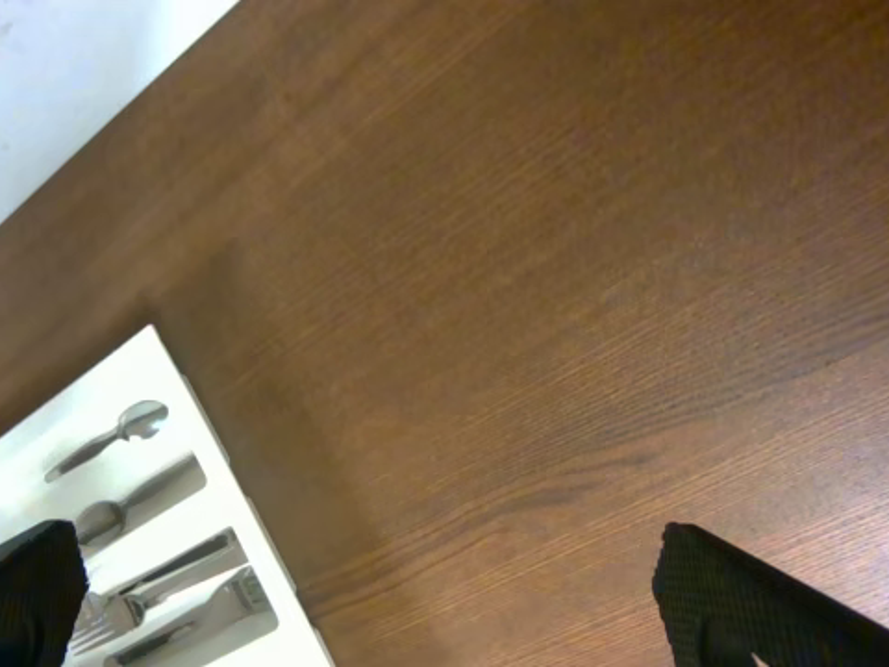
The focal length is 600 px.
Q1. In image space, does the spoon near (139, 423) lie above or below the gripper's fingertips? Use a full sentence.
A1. In the frame, the spoon near (139, 423) is above the gripper's fingertips.

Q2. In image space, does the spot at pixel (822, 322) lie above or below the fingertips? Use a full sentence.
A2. In the photo, the spot at pixel (822, 322) is above the fingertips.

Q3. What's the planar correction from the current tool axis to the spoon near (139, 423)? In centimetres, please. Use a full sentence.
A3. To center the spoon near (139, 423) on the tool axis, the gripper moves 18 cm left and 19 cm down.

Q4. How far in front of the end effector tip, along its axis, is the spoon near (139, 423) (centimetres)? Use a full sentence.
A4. The spoon near (139, 423) lies ahead of the gripper tips, along the gripper axis, by 32 cm.

